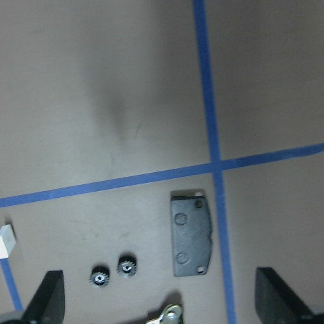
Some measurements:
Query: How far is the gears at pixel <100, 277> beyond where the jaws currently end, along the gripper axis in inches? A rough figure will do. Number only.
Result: 7
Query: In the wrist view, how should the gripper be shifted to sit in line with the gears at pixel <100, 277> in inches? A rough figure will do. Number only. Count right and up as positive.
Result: (-2, -4)
